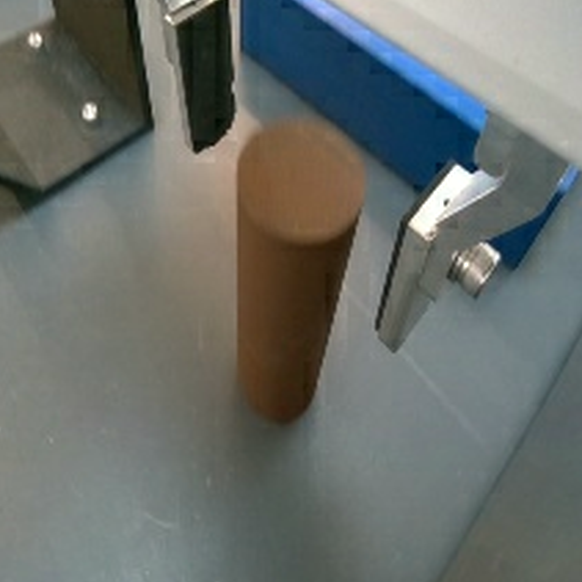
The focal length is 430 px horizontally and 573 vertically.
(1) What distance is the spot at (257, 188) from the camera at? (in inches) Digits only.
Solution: 5.1
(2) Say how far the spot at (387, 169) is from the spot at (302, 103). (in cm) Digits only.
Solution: 7.2
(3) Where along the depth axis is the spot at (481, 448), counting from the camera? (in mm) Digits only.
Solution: 208
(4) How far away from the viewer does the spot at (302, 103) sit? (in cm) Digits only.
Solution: 30.7
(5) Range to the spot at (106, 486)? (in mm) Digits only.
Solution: 183
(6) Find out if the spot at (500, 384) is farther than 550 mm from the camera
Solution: no
